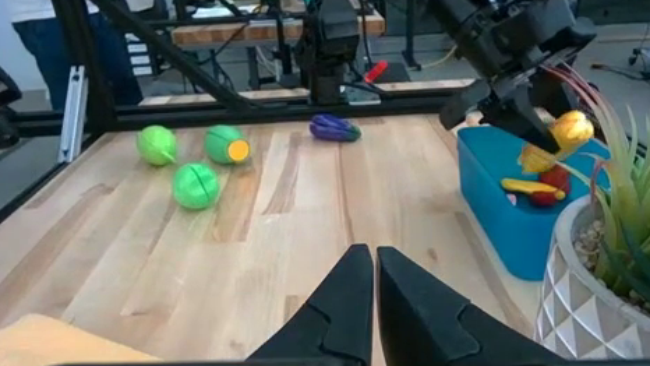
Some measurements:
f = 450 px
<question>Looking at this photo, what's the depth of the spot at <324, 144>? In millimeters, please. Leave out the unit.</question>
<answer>654</answer>
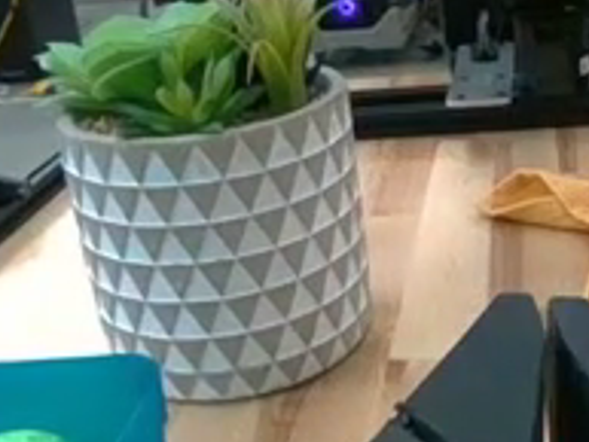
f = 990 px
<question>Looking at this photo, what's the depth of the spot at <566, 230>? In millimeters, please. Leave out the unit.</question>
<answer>539</answer>
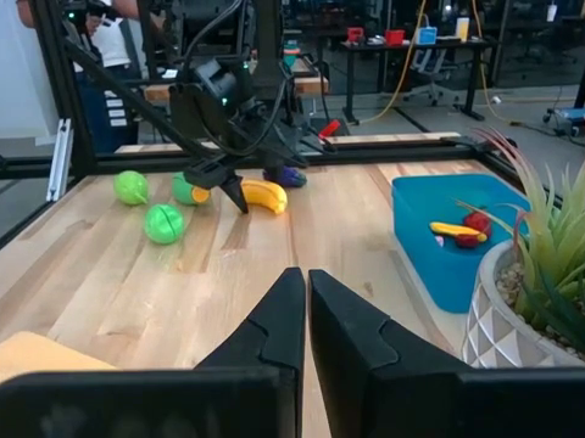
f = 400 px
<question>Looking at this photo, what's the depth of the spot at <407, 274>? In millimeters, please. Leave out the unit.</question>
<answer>432</answer>
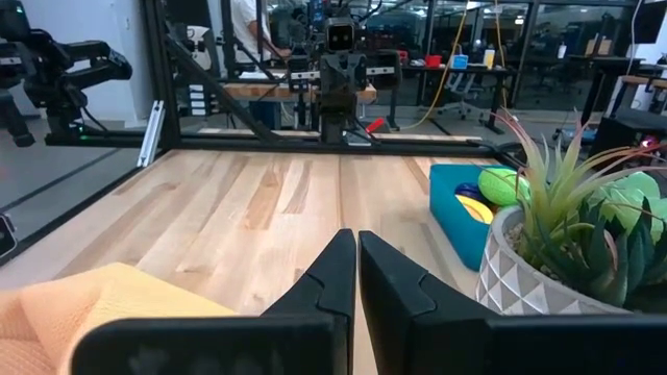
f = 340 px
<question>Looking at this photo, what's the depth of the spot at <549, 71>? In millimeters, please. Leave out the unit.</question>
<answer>4116</answer>
